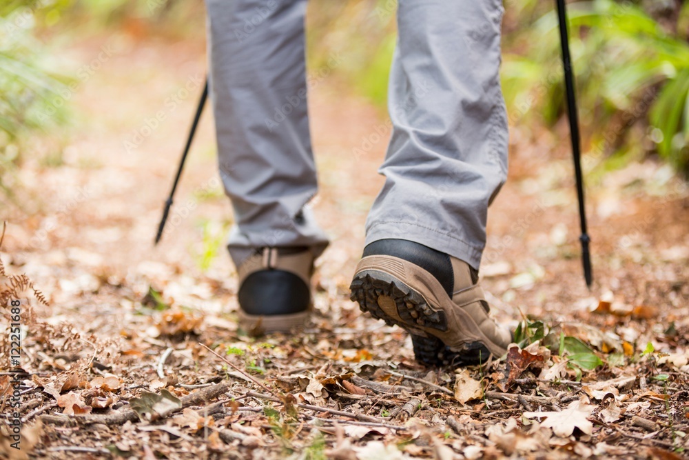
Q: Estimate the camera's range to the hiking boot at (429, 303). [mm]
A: approximately 1082 millimeters
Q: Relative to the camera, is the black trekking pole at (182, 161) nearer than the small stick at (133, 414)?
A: nope
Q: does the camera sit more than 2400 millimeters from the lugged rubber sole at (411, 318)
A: nope
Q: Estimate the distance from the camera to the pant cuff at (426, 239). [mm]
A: approximately 1090 millimeters
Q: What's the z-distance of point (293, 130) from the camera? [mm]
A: approximately 1375 millimeters
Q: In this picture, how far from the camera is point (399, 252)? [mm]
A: approximately 1083 millimeters
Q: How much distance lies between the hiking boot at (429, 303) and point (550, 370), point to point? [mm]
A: approximately 213 millimeters
